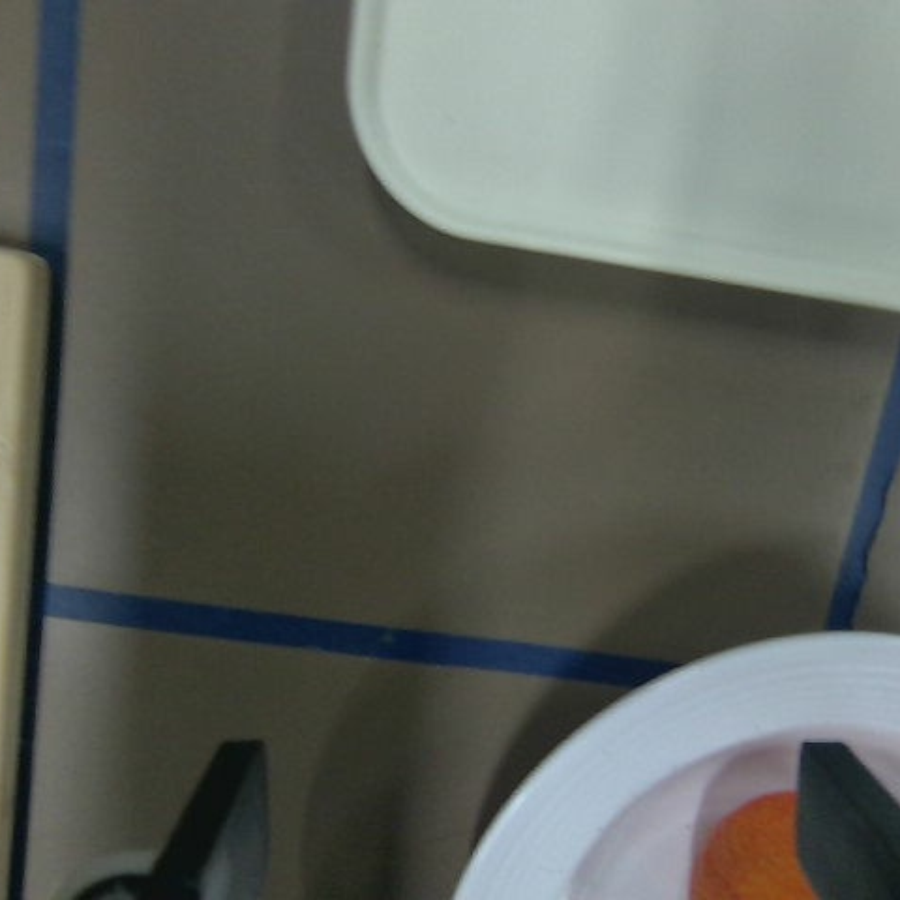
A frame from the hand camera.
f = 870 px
aim check on the round white plate seen at (608, 824), tolerance 1 inch
Yes or no?
no
What side-to-side motion aligns the claw with the orange seen at (749, 857)? Use inches. Round it.
3 inches right
How far must you still advance to be level with the round white plate seen at (608, 824)? Use inches. Round it.
4 inches
